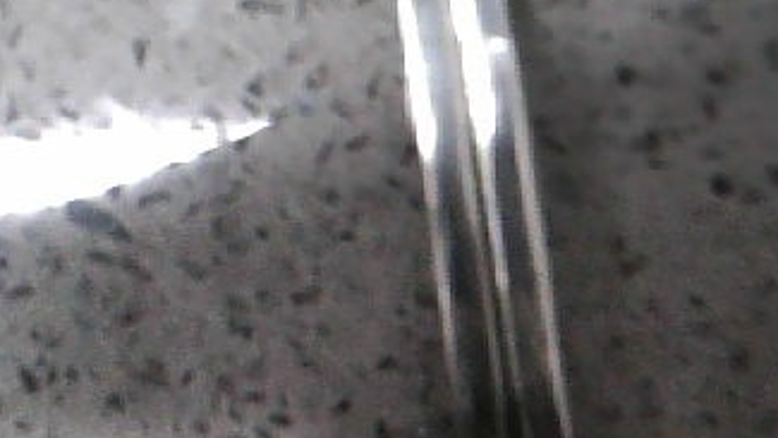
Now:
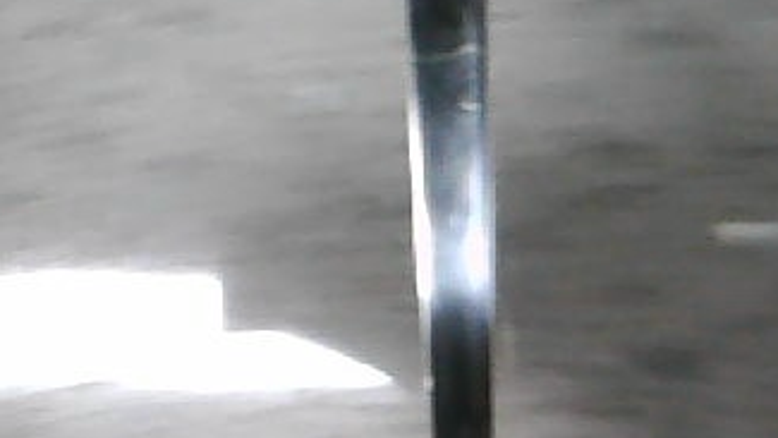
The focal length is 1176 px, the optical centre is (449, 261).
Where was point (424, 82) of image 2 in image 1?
moved
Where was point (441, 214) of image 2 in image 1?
moved
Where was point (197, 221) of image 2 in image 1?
out of view
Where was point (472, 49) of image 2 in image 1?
moved
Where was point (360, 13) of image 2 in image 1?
out of view
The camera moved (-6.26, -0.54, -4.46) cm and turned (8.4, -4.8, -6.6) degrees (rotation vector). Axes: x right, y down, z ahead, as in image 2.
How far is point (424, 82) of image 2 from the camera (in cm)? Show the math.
Match in image 1: it moved, so can't triangulate
Depth ≈ 8.7 cm
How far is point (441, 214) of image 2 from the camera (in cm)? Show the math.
Match in image 1: it moved, so can't triangulate
Depth ≈ 9.2 cm
